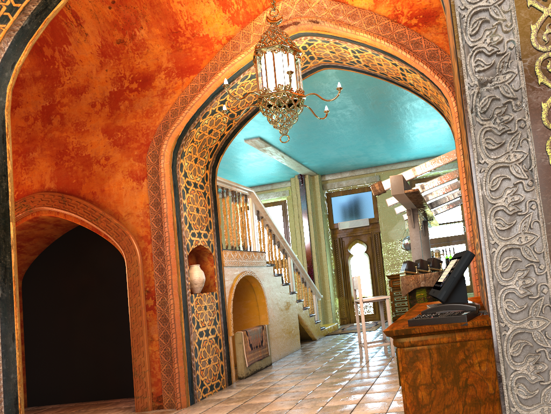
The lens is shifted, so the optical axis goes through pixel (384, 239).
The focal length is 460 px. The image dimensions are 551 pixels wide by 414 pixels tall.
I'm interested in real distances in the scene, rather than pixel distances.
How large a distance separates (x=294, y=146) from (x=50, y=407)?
6502 millimetres

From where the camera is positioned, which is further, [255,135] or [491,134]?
[255,135]

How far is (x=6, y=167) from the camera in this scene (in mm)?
3673

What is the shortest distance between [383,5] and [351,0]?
39 cm

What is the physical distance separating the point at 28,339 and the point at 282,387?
4.18 m

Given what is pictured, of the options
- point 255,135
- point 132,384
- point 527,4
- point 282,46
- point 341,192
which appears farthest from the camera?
point 341,192

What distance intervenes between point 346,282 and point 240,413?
28.2ft

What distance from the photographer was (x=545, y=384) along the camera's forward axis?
1.78m

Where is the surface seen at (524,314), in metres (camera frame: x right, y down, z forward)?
(0.55, 0.29, 1.81)

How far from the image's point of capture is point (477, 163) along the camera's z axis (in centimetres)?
187

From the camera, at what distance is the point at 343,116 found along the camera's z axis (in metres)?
8.89

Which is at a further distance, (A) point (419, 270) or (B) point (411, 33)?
(A) point (419, 270)

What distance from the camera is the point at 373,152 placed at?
38.5ft

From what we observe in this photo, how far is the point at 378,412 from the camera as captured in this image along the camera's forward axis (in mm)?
4359

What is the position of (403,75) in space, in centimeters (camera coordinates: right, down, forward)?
(19, -213, 595)

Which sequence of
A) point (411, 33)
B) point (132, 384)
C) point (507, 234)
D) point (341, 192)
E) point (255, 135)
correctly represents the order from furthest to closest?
1. point (341, 192)
2. point (255, 135)
3. point (132, 384)
4. point (411, 33)
5. point (507, 234)

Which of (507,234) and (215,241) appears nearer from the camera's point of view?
(507,234)

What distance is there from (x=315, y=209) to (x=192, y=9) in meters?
7.90

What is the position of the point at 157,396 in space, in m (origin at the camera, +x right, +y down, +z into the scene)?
(-2.77, 1.92, 5.63)

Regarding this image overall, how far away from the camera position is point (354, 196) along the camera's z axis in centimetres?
1357

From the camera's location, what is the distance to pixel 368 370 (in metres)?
6.40

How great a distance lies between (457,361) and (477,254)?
838mm

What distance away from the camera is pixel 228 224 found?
737cm
